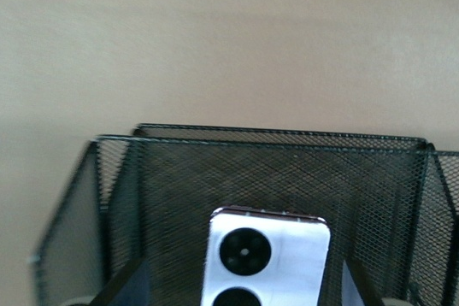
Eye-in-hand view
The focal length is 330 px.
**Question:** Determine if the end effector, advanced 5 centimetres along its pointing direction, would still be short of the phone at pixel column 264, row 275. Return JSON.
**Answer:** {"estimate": false}

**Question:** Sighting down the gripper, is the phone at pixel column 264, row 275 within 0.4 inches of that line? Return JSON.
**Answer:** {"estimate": false}

